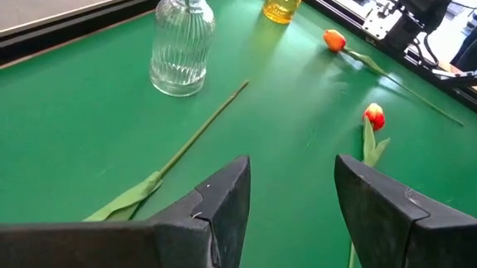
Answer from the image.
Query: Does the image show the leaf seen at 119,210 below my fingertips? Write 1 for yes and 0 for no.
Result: 1.
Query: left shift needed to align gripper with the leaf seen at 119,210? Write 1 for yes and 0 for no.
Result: 1
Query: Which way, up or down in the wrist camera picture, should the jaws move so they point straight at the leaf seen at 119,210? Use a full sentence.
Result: In my own camera frame, to point at the leaf seen at 119,210 I have to go down.
